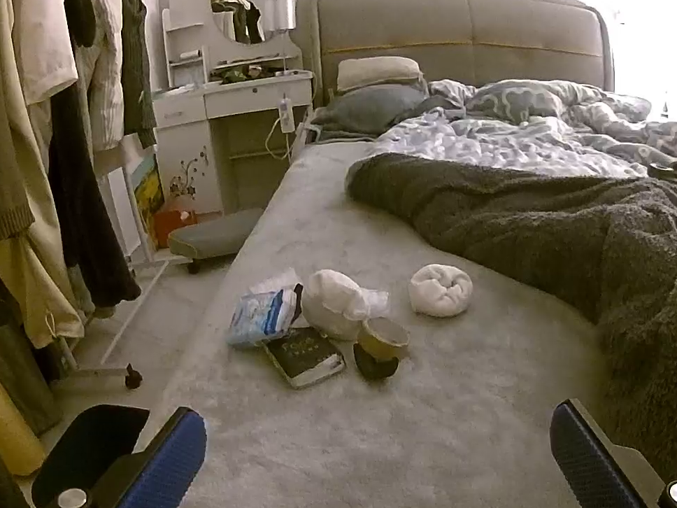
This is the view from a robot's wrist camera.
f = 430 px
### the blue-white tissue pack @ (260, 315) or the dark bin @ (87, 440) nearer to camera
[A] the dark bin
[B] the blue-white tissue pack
[B]

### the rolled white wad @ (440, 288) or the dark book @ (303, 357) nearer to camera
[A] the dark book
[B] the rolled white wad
[A]

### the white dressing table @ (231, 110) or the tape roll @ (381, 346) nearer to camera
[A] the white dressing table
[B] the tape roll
[B]

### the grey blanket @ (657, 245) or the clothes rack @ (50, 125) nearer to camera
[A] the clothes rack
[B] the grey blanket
[B]

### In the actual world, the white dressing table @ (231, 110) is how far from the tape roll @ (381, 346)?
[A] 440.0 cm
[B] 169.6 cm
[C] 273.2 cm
[B]

